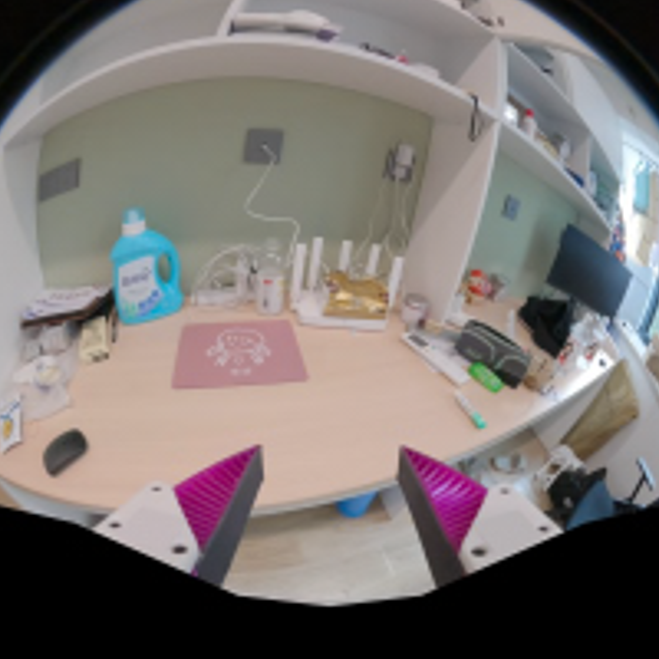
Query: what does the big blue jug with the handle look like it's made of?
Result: it looks like it's made of plastic.
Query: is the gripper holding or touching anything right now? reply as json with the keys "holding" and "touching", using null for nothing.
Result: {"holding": null, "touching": null}
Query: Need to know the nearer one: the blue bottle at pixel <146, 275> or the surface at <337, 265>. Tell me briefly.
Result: the blue bottle at pixel <146, 275>
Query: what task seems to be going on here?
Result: the open, empty gripper is facing a cluttered desk, maybe about to pick something up or tidy, but the exact task isn't clear.
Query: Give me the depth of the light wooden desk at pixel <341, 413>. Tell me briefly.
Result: Approximately 482 mm.
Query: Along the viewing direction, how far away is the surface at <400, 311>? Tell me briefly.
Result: 836 mm or so.
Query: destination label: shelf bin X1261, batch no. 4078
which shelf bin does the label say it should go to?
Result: shelf bin X1261
